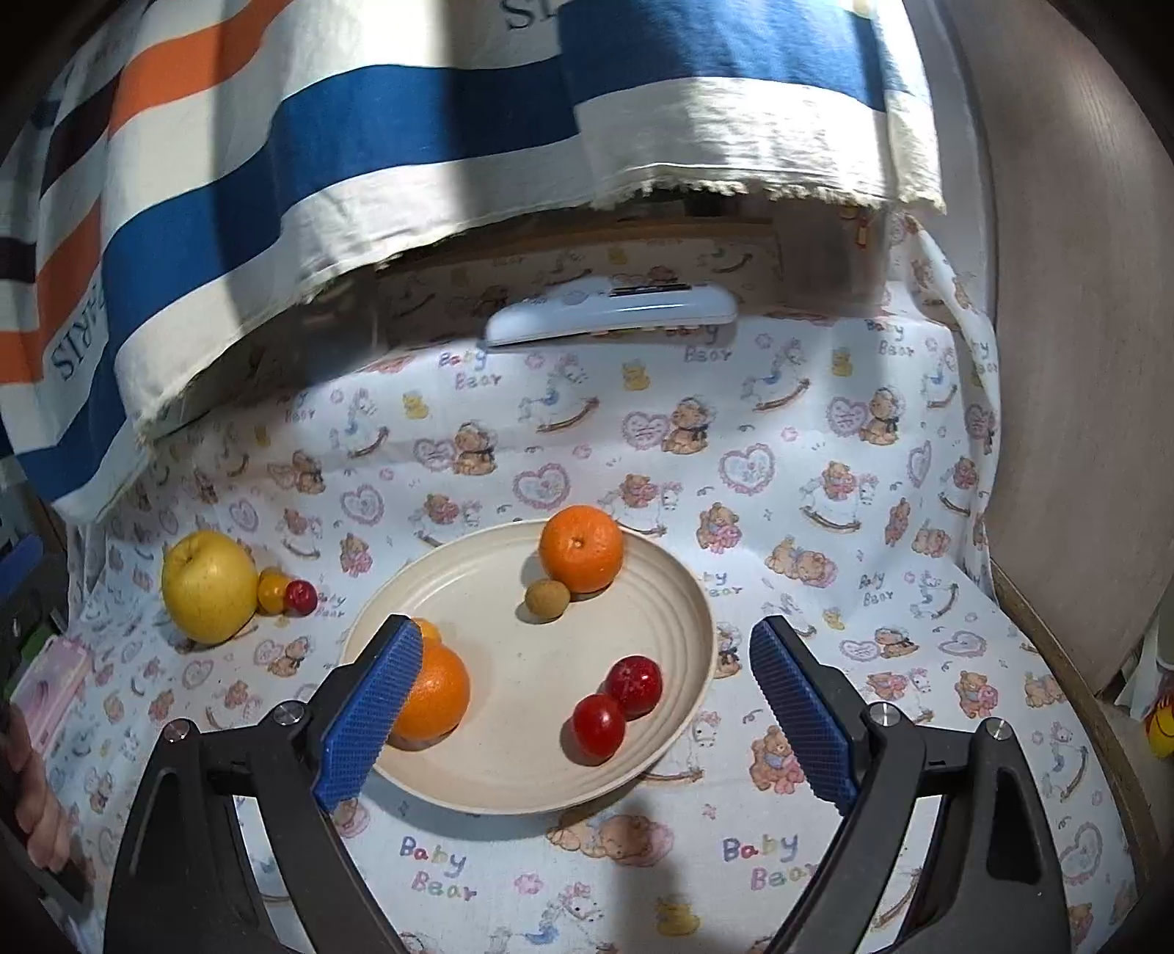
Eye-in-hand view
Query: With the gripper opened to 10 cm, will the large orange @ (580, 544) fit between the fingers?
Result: yes
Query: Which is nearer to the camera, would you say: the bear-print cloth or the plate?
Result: Of the bear-print cloth and the plate, the shallower in depth is the plate.
